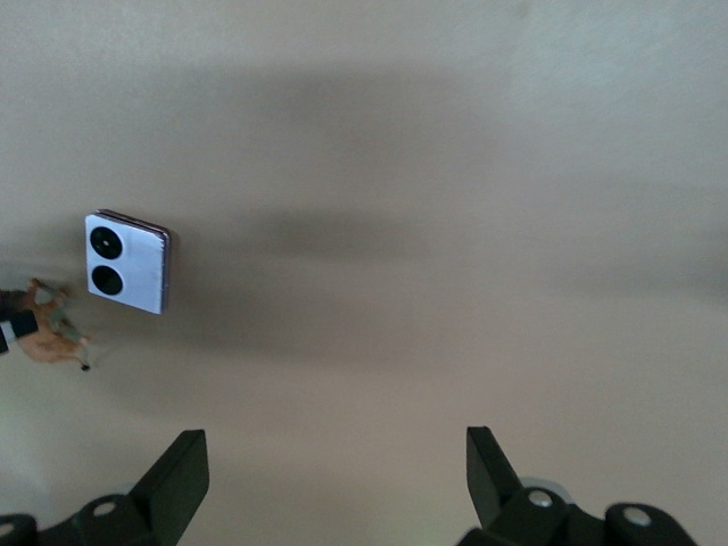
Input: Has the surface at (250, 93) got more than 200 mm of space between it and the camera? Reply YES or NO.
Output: YES.
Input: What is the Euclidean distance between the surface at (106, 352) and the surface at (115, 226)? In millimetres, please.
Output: The estimated distance from the surface at (115, 226) to the surface at (106, 352) is 164 mm.
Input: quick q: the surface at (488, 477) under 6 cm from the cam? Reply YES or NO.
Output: NO.
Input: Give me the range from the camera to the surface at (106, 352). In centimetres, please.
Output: From the viewpoint of this photo, the surface at (106, 352) is 46.7 cm away.
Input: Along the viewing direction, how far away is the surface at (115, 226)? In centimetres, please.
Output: The surface at (115, 226) is at a depth of 37.8 cm.
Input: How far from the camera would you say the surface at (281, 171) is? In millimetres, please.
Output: From where the picture was taken, the surface at (281, 171) is about 347 mm away.
